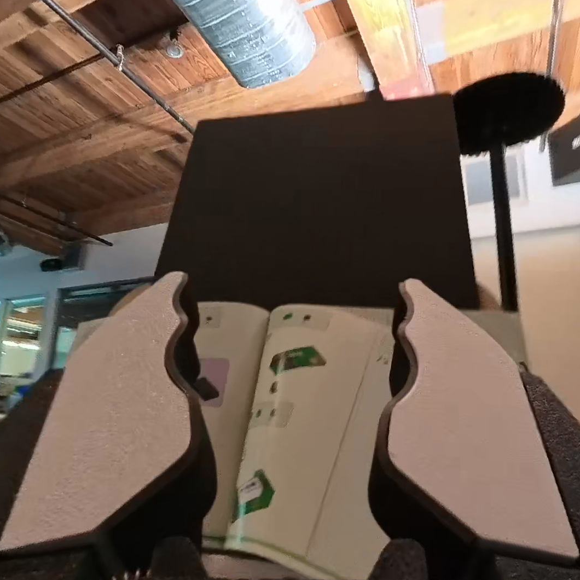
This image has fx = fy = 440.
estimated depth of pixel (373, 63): 2.59 m
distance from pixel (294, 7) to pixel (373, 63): 0.69 m
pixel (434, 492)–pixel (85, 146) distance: 4.65 m
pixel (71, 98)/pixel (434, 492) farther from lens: pixel (71, 98)
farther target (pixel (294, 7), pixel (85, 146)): pixel (85, 146)
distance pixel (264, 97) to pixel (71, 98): 1.75 m
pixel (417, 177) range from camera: 0.42 m
